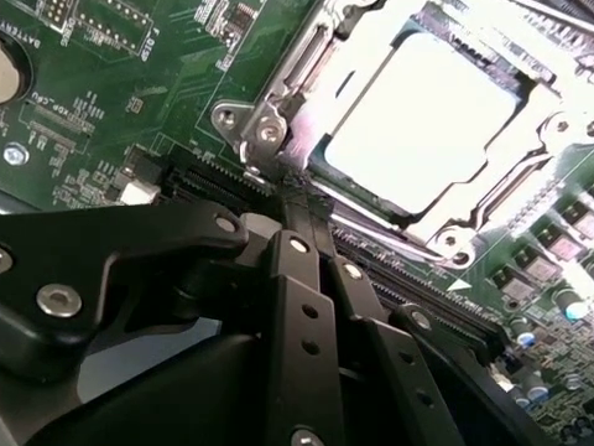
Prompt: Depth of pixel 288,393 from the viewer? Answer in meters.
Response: 0.069 m

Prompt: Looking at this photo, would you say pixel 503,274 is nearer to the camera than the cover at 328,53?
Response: Nope

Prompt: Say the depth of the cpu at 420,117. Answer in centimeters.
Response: 14.2 cm

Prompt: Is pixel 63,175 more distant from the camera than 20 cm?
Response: Nope

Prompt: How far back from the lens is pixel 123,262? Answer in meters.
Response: 0.085 m

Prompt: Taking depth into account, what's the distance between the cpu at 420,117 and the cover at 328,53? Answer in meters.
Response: 0.031 m

